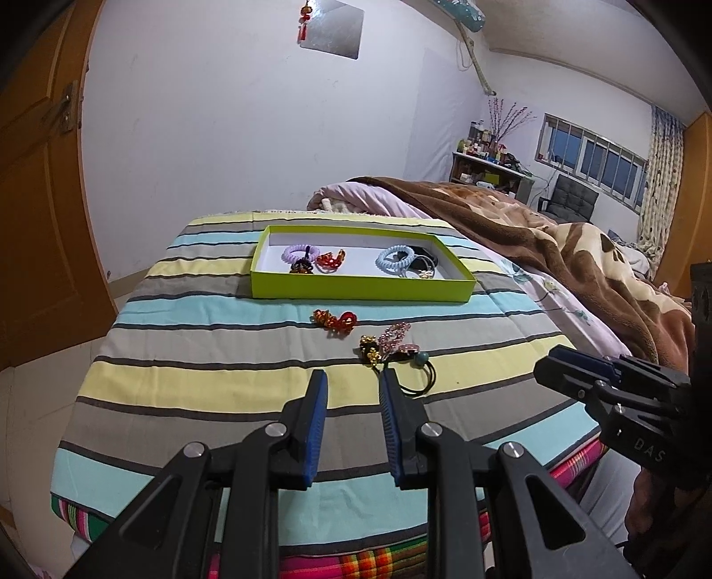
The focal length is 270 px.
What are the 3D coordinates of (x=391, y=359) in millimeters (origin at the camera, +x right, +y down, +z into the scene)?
(38, 50, 251)

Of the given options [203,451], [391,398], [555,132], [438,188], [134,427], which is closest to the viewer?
[203,451]

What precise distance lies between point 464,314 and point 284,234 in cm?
28.9

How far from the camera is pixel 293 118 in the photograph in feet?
3.88

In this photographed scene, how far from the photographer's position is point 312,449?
75 millimetres

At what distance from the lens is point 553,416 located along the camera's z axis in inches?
7.86

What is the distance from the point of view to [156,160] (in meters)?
0.88

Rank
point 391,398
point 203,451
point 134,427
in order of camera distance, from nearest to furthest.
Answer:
point 203,451, point 391,398, point 134,427

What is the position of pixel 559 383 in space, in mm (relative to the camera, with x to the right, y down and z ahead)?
(127, 47, 127)

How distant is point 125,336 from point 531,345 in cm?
47.2

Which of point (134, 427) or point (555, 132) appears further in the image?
point (555, 132)

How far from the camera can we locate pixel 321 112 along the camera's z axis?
1.25 m

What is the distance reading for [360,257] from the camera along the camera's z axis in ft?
1.35

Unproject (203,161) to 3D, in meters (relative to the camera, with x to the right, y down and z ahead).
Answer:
(-0.702, -0.686, 1.032)

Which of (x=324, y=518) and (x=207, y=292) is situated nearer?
(x=324, y=518)

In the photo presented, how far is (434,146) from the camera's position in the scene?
1.96 m

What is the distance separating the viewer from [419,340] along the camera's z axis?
276 millimetres

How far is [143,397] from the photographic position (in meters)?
0.17

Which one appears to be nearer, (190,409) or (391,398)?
(391,398)

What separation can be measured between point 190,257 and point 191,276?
0.06 meters

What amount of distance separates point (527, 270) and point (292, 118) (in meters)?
1.31

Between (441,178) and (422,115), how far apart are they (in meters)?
0.69

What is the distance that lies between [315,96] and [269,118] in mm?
299
